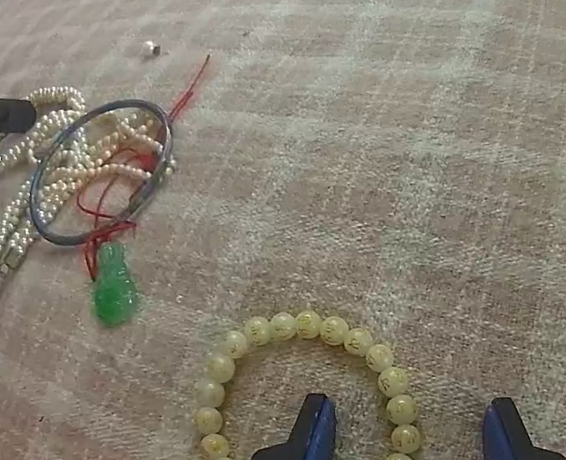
- estimated depth of the spot at 251,266: 15.0 centimeters
- depth to the spot at 337,77: 18.8 centimeters
- distance from the spot at 417,192 to the spot at 120,193: 11.4 centimeters
- camera range to the spot at 417,192: 14.7 centimeters
- farthest of the spot at 318,356 and the spot at 151,118: The spot at 151,118
- camera depth of the spot at 431,254: 13.5 centimeters
- the spot at 431,254 to the spot at 318,356 straight line: 4.3 centimeters
- the spot at 251,266 / the spot at 151,118 distance: 9.5 centimeters
